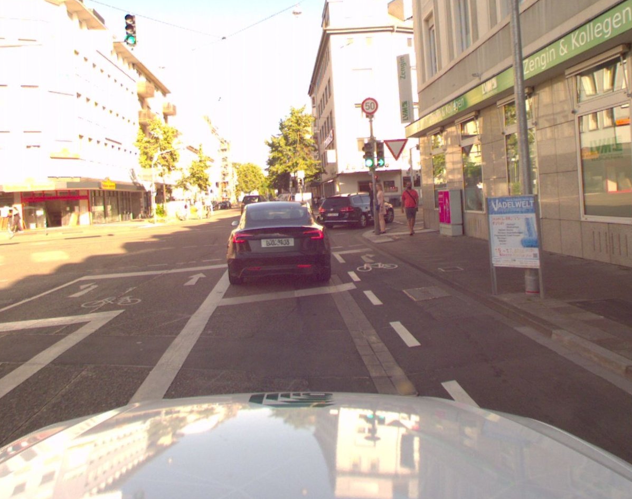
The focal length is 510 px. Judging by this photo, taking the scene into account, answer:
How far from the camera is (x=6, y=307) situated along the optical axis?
25.6ft

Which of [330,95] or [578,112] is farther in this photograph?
[330,95]

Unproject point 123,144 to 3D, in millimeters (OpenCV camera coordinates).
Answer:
(-18178, -9693, 46010)

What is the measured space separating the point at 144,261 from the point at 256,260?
231 inches

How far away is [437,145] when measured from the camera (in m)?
17.3

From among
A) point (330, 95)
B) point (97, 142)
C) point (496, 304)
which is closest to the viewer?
point (496, 304)

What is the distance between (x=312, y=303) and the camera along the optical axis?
7.43 metres

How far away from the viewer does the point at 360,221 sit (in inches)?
825

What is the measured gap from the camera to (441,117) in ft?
47.6

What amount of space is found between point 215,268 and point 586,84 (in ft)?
26.4

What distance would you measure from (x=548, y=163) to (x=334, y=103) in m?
37.9

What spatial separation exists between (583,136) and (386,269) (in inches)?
162

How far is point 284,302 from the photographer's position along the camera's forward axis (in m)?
7.54

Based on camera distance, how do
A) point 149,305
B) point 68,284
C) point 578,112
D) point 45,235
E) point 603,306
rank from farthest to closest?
1. point 45,235
2. point 68,284
3. point 578,112
4. point 149,305
5. point 603,306

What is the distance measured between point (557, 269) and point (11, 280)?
35.7 feet

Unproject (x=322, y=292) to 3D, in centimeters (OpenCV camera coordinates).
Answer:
(6, 65, 829)

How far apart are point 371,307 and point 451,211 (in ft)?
28.0

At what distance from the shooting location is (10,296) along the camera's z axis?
9073 mm

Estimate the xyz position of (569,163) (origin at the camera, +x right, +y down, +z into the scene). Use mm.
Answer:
(4436, -1540, 9277)

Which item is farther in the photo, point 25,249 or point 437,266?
point 25,249

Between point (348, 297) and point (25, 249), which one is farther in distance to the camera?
point (25, 249)

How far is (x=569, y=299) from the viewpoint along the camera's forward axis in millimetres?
6246

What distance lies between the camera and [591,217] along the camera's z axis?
29.1ft
